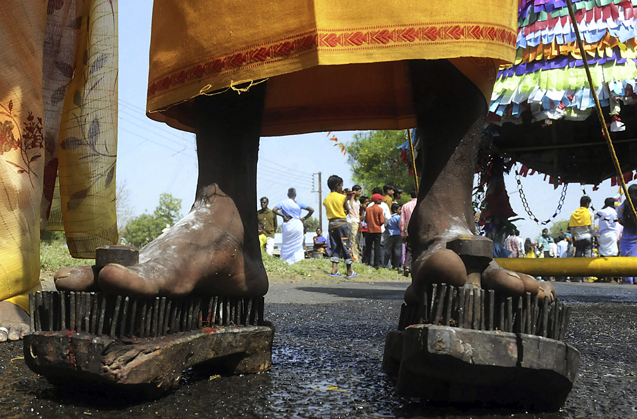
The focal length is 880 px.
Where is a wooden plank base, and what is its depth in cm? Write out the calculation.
Pixel: (147, 356)
Opposite edges: (26, 362), (271, 350)
Span in pixels = sqrt((271 - 26)^2 + (362 - 350)^2) = 245 px
Physical span: about 27.0 cm
Depth = focal length * physical span / span in pixels = 880 * 27.0 / 245 = 97.0 cm
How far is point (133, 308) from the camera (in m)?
0.98
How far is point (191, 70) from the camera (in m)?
1.17
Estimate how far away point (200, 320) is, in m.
1.08
